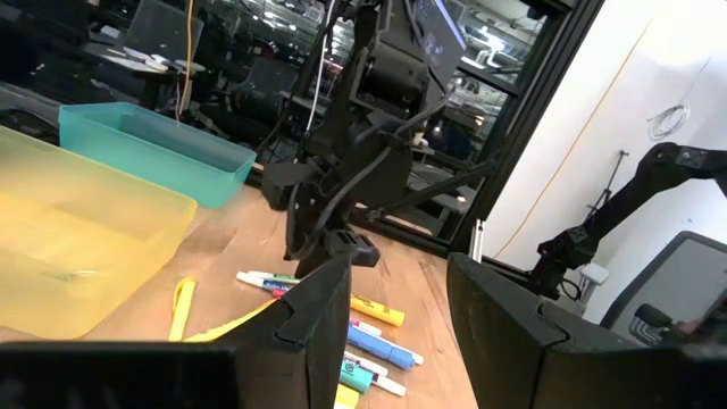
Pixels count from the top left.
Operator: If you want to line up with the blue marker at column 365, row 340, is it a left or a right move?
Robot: left
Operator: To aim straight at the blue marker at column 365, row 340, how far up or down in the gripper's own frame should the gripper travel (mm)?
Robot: down 217
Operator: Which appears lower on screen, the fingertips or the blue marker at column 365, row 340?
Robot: the blue marker at column 365, row 340
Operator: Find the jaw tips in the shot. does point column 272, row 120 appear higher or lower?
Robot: higher
